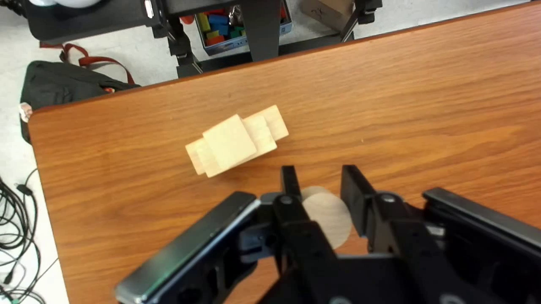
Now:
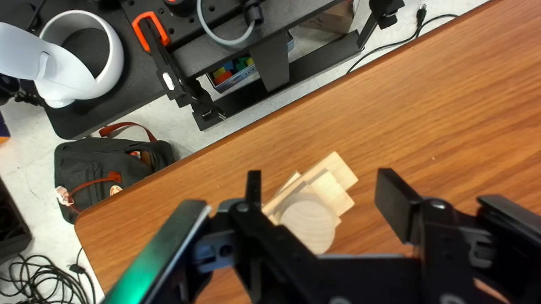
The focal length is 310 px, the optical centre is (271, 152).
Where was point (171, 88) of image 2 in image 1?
[150, 16]
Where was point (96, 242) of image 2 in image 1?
[46, 140]
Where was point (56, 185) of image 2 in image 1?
[22, 101]
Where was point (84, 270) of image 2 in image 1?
[31, 191]
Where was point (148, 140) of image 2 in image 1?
[126, 81]
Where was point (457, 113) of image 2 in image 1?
[392, 107]
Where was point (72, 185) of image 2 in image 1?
[38, 104]
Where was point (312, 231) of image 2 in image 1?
[230, 152]
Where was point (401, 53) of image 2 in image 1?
[360, 43]
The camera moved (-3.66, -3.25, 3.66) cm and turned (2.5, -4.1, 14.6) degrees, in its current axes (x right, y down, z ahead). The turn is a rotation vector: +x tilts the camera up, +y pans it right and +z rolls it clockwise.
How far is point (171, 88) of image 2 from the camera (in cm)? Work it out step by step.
Same point in image 1: (150, 16)
Lens distortion: small
Corrected for the turn = (150, 16) rotated by (-2.5, 4.1, -14.6) degrees = (149, 66)
Disparity in x = 149 - 171 = -22 px
Pixels from centre = 149 - 271 = -122 px
Depth = (focal length × move right - pixels from centre × move ahead) / disparity = (310 × (-3.66) - (-122) × 3.66) / (-22) = (-1134.6 - (-446.52)) / (-22) = -688.08 / (-22) = 31.3 cm
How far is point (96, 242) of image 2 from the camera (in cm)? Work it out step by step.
Same point in image 1: (46, 140)
Lens distortion: small
Corrected for the turn = (46, 140) rotated by (-2.5, 4.1, -14.6) degrees = (83, 205)
Disparity in y = 205 - 242 = -37 px
Pixels from centre = 205 - 152 = 53 px
Depth = (focal length × move down - pixels from centre × move ahead) / disparity = (310 × (-3.25) - 53 × 3.66) / (-37) = (-1007.5 - 193.98) / (-37) = -1201.48 / (-37) = 32.5 cm
